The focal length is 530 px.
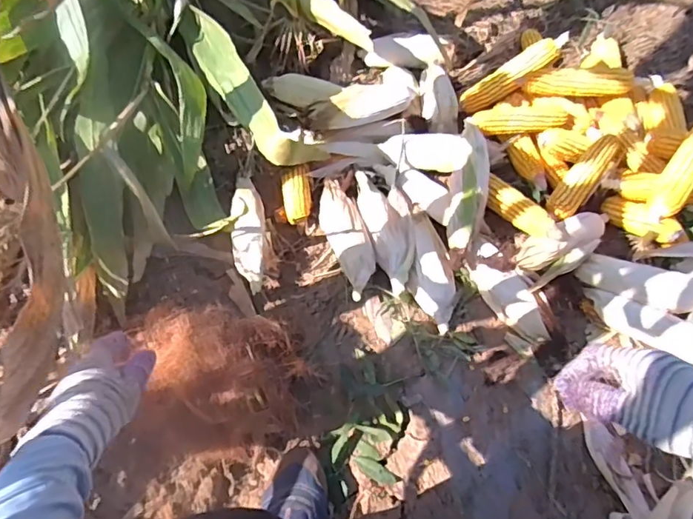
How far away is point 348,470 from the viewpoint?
0.712m

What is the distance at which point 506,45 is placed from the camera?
1.020 metres

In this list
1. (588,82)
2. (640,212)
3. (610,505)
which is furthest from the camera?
(588,82)

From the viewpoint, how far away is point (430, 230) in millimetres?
836

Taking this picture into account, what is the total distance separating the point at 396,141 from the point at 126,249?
17.54 inches

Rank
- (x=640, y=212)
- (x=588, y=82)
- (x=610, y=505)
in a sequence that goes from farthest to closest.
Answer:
(x=588, y=82)
(x=640, y=212)
(x=610, y=505)

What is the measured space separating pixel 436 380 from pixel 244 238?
0.359 m

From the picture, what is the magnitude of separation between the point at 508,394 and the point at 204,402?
16.13 inches

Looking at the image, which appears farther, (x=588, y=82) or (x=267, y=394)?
(x=588, y=82)

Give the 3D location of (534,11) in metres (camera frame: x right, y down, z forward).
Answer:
(0.398, -0.526, 1.084)

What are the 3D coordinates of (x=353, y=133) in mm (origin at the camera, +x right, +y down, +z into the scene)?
(14, -223, 934)

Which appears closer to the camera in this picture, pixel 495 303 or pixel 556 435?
pixel 556 435

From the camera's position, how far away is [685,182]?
2.332 ft

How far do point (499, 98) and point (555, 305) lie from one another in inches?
15.40

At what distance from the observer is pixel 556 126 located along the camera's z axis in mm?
838

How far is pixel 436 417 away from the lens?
0.730 metres

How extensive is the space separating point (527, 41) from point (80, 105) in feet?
2.618

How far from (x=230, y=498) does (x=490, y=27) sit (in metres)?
0.980

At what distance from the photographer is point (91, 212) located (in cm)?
79.4

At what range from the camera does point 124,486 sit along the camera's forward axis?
2.278 ft

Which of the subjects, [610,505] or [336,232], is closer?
[610,505]

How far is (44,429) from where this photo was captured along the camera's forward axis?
40.5 centimetres

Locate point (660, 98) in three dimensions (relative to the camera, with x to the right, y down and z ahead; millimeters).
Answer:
(538, -275, 857)
